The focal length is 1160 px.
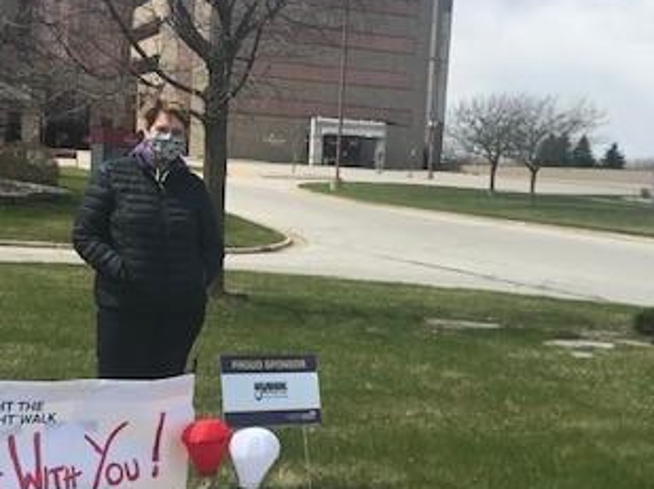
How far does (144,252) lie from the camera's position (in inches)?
196

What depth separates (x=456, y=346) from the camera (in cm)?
1039

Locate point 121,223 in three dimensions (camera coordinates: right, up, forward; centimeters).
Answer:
(-88, 9, 500)

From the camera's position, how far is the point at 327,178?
65400 mm

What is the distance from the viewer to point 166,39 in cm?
1905

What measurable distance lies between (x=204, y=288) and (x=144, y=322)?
0.30 m

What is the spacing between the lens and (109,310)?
17.0ft

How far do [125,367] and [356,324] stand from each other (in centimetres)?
663

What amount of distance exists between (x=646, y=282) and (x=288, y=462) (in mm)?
16613

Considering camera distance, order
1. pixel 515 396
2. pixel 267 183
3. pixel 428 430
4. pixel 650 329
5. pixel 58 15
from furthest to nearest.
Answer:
pixel 267 183
pixel 58 15
pixel 650 329
pixel 515 396
pixel 428 430

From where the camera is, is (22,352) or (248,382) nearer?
(248,382)

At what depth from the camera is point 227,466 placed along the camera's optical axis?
5864 mm

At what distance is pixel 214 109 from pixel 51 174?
22576mm

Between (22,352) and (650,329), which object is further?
(650,329)

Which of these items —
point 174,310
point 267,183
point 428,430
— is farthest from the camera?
point 267,183

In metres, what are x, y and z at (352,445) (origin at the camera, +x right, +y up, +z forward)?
(0.14, -1.11, 6.36)

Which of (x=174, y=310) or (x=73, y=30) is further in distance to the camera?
(x=73, y=30)

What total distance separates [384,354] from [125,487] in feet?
16.7

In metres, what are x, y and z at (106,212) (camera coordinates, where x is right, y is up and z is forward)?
(-0.95, 0.14, 5.04)

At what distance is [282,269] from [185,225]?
47.7ft

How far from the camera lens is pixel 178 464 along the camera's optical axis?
15.9 ft

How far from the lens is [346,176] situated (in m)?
71.8

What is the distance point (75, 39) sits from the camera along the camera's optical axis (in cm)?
1321
